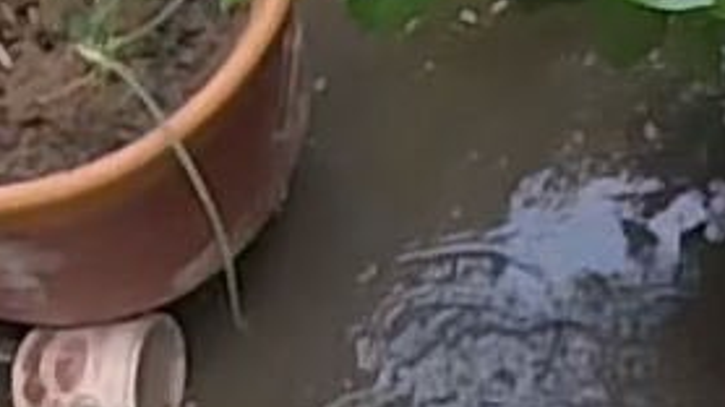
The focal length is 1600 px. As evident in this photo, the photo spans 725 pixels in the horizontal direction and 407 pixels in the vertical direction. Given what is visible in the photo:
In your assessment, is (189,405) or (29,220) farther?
(189,405)

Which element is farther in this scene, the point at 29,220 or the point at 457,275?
the point at 457,275

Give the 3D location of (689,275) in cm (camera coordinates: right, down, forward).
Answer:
(28.3, 6.2, 137.7)

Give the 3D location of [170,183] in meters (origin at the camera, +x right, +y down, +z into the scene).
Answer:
(-0.136, -0.014, 1.139)

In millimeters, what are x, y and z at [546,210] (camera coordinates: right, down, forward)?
(166, 6, 1435)

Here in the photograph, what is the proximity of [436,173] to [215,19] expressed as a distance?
376 millimetres

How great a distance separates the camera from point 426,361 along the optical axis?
1391mm

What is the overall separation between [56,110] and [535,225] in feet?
1.604

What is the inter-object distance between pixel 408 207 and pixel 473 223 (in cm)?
6.5

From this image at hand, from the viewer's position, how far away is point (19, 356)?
1336mm

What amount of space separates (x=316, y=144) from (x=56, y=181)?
44.1 cm

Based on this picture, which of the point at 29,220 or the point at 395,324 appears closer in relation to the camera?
the point at 29,220

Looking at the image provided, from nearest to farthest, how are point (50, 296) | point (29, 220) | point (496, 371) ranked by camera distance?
point (29, 220) < point (50, 296) < point (496, 371)

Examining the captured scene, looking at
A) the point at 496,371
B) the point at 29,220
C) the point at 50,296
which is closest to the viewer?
the point at 29,220

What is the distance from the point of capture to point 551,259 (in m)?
1.411

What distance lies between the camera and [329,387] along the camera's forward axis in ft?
4.585

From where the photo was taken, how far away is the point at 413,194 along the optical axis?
4.832 feet

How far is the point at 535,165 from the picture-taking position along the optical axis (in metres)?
1.461

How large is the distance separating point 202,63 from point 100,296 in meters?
0.238

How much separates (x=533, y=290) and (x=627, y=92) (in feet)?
0.691

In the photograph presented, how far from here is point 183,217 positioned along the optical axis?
1.219 meters

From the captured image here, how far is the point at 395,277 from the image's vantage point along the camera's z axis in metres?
1.447

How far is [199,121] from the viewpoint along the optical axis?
3.537ft
